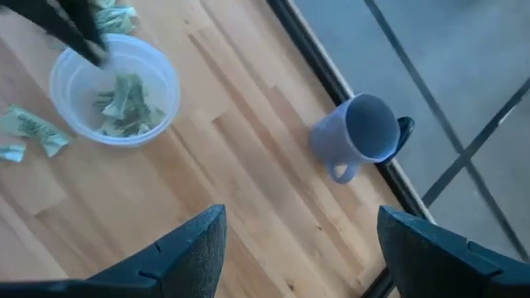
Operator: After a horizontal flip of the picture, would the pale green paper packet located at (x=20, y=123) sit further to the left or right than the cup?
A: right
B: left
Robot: A
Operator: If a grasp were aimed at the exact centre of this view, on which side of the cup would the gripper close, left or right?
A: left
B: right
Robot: A
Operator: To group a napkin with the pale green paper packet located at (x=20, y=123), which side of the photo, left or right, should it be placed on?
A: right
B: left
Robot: B
